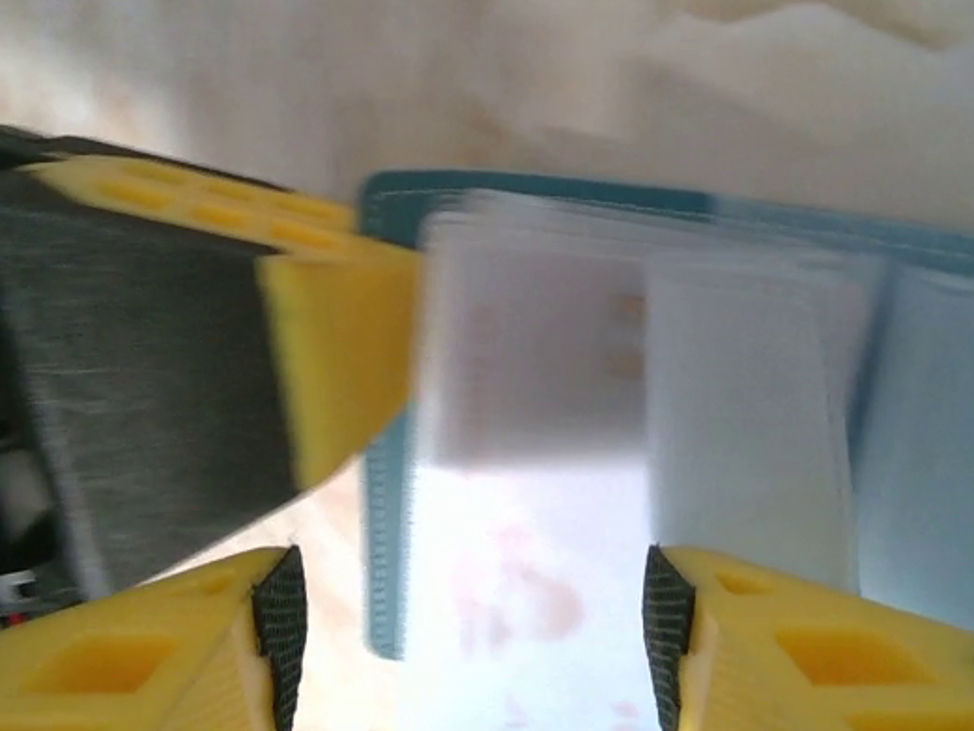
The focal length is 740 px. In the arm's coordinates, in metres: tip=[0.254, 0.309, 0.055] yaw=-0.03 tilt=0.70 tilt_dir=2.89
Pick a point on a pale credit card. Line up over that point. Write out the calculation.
Pale credit card: at (528, 597)
Going straight down, the gripper lands at: (561, 513)
Offset right in the image ~ -0.004 m
Offset up in the image ~ -0.015 m
Image right, in the arm's axes = (cos(yaw), sin(yaw)) = (cos(-0.03), sin(-0.03)) = (1.000, -0.030)
Image up, in the arm's axes = (-sin(yaw), cos(yaw)) = (0.030, 1.000)
Move = offset right * image right + offset up * image up = -0.004 * (1.000, -0.030) + (-0.015) * (0.030, 1.000) = (-0.004, -0.015) m
New position = tip + move = (0.254, 0.309) + (-0.004, -0.015) = (0.250, 0.294) m
Length of the move = sqrt((-0.004)**2 + (-0.015)**2) = 0.016 m
Lined up already (within 0.02 m)? 0.016 < 0.02, so yes
